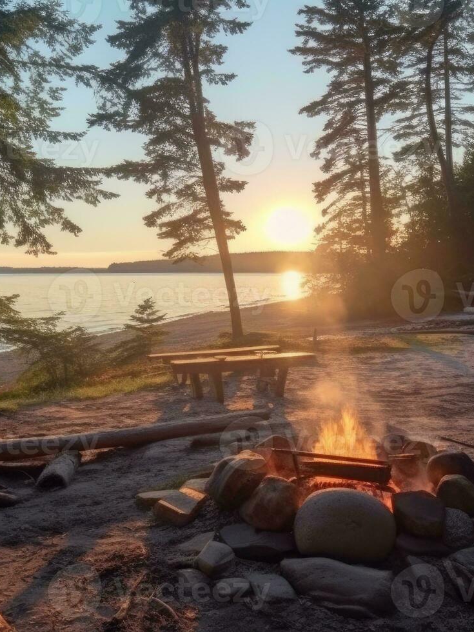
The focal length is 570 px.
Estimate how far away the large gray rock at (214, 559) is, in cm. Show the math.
Edge pixels: (226, 543), (205, 574)
Physical size ≈ 23.6 cm
Size in the image = sqrt((226 - 205)^2 + (574 - 543)^2) = 37 px
Depth = focal length * physical size / size in the image = 570 * 23.6 / 37 = 363.6 cm
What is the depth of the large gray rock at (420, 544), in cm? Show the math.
Edge pixels: (395, 540), (452, 551)
Physical size ≈ 37.7 cm
Size in the image = sqrt((452 - 395)^2 + (551 - 540)^2) = 58 px
Depth = focal length * physical size / size in the image = 570 * 37.7 / 58 = 370.5 cm
